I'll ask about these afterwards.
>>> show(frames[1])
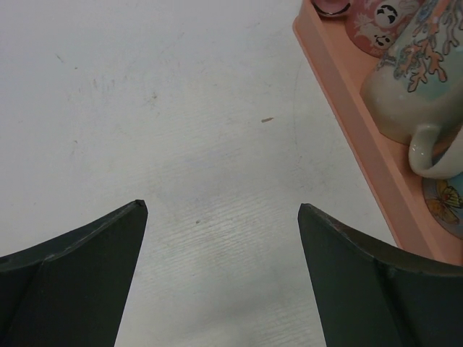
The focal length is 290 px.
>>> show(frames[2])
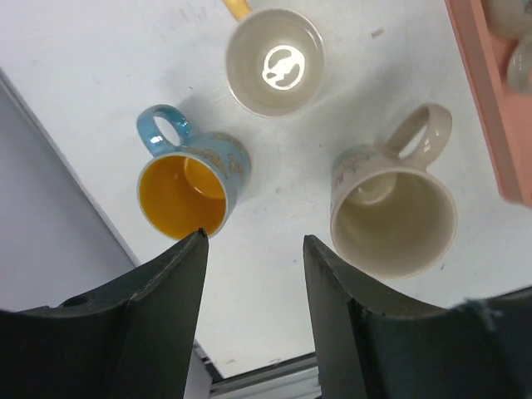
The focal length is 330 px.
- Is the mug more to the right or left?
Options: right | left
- right
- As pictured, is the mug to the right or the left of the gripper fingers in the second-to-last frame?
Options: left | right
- right
